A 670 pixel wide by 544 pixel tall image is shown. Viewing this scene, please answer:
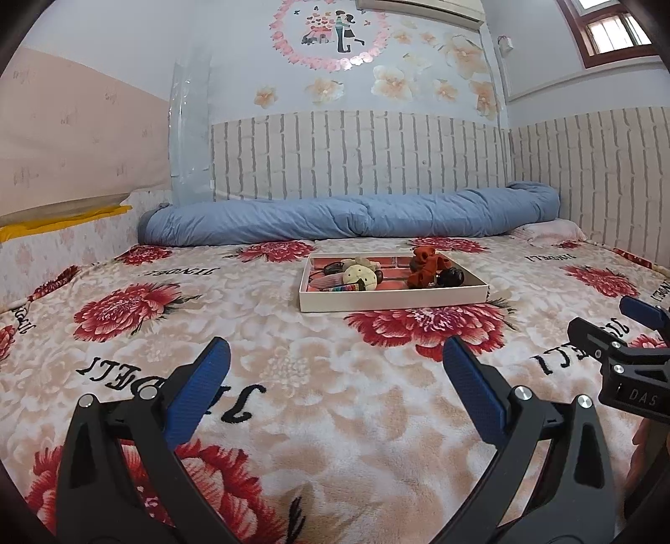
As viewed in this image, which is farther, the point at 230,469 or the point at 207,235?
the point at 207,235

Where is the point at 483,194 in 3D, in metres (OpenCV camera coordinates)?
(0.674, -0.327, 1.002)

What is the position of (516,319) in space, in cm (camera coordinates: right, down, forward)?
(29.8, 8.6, 34.3)

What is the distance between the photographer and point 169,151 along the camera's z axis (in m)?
1.126

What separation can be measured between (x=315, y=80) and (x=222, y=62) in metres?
0.594

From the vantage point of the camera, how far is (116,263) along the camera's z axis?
27.21 inches

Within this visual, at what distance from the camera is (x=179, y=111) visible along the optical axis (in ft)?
3.613

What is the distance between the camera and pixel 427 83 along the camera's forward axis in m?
1.165

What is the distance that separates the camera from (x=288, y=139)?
1.250 meters

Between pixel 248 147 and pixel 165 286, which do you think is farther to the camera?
pixel 248 147

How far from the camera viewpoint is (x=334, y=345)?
1.040 feet

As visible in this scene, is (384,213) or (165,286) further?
(384,213)

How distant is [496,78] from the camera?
1.123 meters

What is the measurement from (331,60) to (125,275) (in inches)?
56.58

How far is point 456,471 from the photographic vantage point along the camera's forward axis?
12.8 cm

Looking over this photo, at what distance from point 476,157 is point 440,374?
1505 millimetres

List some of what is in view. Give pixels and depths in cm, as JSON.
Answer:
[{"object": "rolled blue duvet", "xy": [348, 216], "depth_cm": 95.0}, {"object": "striped clip", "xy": [346, 288], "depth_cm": 42.1}, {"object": "shallow white tray", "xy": [390, 299], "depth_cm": 40.0}, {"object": "rust-red scrunchie", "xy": [425, 268], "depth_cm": 45.4}, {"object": "floral blanket", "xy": [293, 419], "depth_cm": 20.0}, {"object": "pink pillow", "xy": [549, 230], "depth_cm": 83.4}]

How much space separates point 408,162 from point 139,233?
4.622 ft
